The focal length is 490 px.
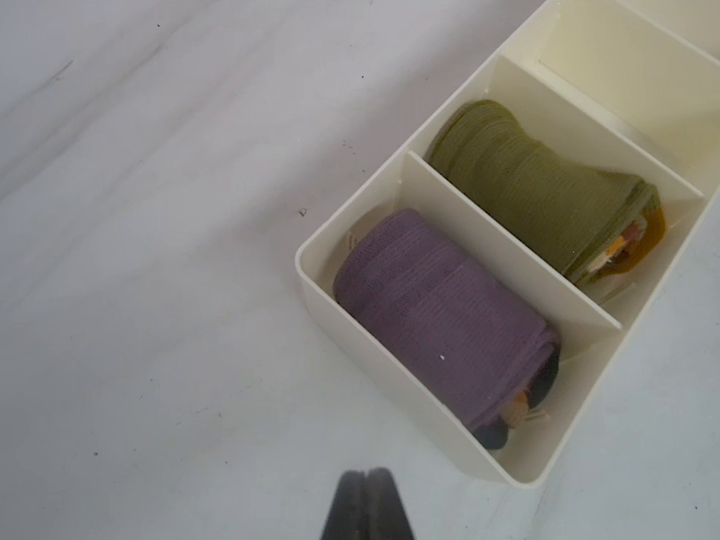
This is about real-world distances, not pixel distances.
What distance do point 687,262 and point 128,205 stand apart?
319 mm

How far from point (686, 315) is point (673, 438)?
62 millimetres

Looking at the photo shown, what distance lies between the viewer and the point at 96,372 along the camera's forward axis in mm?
250

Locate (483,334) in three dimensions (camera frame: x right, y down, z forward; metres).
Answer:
(0.051, 0.024, 0.203)

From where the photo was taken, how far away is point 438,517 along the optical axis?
0.765 feet

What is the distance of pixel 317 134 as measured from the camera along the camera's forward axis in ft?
0.970

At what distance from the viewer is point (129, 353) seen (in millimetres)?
253

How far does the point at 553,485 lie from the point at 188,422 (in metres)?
0.176

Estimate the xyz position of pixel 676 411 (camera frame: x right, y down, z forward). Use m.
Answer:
(0.159, 0.065, 0.250)

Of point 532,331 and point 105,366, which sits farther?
point 105,366

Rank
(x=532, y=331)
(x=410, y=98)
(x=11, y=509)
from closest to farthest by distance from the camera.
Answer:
1. (x=532, y=331)
2. (x=11, y=509)
3. (x=410, y=98)

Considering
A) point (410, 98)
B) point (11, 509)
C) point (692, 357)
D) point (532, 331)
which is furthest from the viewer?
point (410, 98)

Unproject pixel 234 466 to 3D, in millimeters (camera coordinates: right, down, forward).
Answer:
(-59, 84, 238)

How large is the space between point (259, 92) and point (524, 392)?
8.83 inches

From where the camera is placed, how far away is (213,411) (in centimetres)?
24.5

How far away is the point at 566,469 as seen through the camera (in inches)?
9.47

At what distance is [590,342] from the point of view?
0.688 ft

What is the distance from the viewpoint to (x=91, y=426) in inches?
9.54

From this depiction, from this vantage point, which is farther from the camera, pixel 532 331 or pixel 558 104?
pixel 558 104

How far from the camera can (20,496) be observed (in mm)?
233

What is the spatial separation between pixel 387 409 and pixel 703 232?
207 millimetres

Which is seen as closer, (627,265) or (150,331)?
(627,265)

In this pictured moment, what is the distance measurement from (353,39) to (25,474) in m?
0.289
